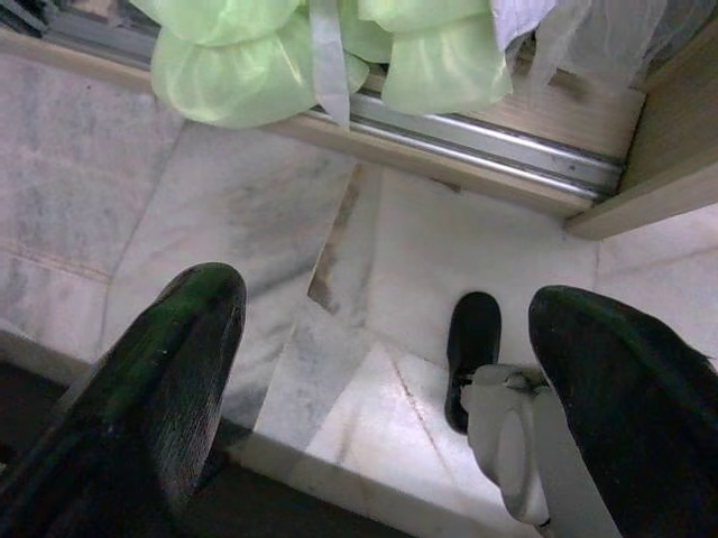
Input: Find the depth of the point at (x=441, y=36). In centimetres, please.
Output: 31.6 cm
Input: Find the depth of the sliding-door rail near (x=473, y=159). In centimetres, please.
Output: 59.2 cm
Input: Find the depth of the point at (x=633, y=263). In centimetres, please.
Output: 62.8 cm
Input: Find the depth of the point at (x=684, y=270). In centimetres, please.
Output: 62.2 cm
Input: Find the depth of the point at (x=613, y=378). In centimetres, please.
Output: 7.4 cm
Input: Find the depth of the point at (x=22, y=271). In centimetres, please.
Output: 71.5 cm
